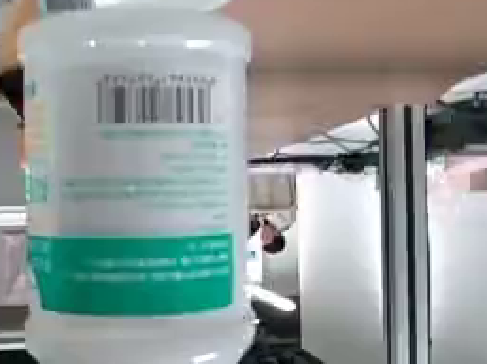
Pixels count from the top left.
Would the white hydrogen peroxide bottle located at <134, 91> slide through a gap that the green label located at <104, 278> only barely fits through? No.
Which direction of camera yaw, right or left, would bring the white hydrogen peroxide bottle located at <134, 91> closer to the middle of the image? Left.
If a sorter got both items wrong, which would it have put in the 'small' bin: the white hydrogen peroxide bottle located at <134, 91> or the green label located at <104, 278>? The white hydrogen peroxide bottle.
